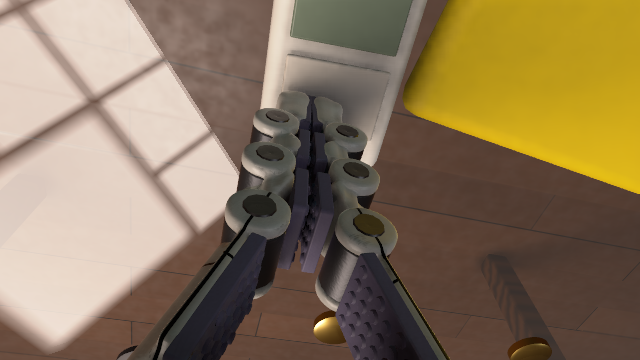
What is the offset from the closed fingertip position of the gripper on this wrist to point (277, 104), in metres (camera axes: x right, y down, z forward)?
(-0.010, -0.013, 0.001)

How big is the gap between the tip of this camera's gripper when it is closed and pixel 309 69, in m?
0.03

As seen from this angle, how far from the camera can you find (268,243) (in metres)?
0.09

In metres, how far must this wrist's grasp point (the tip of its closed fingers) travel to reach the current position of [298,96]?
0.02

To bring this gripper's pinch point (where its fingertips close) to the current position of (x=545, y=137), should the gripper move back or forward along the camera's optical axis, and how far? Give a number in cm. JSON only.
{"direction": "forward", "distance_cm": 2.0}

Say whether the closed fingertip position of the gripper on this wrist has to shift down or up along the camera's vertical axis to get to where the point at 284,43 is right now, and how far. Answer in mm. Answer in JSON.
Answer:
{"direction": "up", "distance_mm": 36}

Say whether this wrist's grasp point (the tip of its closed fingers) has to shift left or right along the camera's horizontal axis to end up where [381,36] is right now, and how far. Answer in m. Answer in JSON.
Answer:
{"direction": "right", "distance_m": 0.028}

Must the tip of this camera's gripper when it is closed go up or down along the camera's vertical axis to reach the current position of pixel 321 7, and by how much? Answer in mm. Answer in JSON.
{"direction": "up", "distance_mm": 45}

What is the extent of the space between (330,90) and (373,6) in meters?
0.03

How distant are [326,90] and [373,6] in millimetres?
34

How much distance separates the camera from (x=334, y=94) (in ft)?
0.52

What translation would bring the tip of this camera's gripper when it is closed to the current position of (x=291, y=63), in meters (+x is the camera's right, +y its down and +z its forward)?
(-0.005, -0.029, 0.001)

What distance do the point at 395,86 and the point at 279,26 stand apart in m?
0.05

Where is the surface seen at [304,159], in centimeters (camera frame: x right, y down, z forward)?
(-0.4, -0.6, 11.7)

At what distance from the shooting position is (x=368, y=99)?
15.9 cm

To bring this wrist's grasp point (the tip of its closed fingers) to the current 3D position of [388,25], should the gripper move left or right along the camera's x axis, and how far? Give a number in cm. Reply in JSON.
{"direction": "right", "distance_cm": 3.0}

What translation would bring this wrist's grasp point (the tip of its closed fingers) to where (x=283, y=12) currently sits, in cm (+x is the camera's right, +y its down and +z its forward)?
(-0.7, -4.5, -0.5)

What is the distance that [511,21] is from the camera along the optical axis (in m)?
0.14

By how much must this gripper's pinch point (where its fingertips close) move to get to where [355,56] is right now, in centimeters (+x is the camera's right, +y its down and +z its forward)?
(1.9, -3.2, 0.4)

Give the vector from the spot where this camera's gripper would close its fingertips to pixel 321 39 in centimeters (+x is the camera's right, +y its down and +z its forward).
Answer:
(0.6, -3.6, -0.3)
